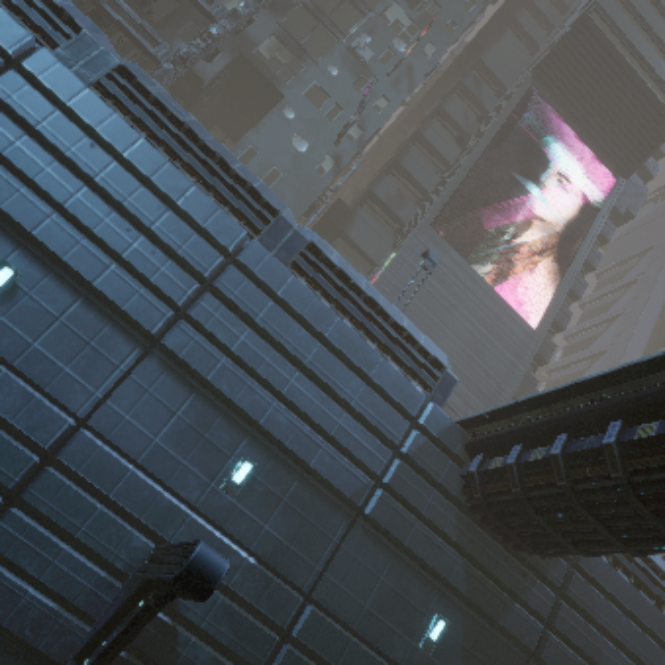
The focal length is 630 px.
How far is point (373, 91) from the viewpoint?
36932 millimetres

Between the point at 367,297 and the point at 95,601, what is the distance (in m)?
9.79

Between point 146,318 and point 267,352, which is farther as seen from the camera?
point 267,352

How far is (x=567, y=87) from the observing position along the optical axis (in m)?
41.6

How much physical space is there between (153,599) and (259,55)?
3055 centimetres

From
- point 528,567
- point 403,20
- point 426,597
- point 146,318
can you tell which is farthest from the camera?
point 403,20

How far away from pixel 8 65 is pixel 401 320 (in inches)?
423

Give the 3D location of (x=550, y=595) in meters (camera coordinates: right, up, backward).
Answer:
(5.70, -6.92, -15.74)

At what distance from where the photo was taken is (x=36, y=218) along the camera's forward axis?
13055 millimetres

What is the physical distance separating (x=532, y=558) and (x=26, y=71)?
16.4 meters

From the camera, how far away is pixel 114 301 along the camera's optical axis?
1319 cm

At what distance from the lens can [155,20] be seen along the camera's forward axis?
3196 cm

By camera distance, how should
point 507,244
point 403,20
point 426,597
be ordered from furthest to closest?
point 507,244, point 403,20, point 426,597

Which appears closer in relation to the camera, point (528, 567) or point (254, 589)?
point (254, 589)

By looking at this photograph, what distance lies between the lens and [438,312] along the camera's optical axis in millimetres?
31929

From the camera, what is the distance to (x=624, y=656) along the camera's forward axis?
16.2 m

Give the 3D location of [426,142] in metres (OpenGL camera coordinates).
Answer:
(5.67, 11.22, -40.01)

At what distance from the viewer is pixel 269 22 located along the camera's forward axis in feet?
115

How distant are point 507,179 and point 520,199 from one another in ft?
7.48

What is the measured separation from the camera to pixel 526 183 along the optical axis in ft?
209

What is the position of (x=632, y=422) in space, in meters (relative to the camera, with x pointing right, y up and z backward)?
(5.72, -1.78, -11.94)

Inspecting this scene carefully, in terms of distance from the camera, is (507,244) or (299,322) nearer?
(299,322)

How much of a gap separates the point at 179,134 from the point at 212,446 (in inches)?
302
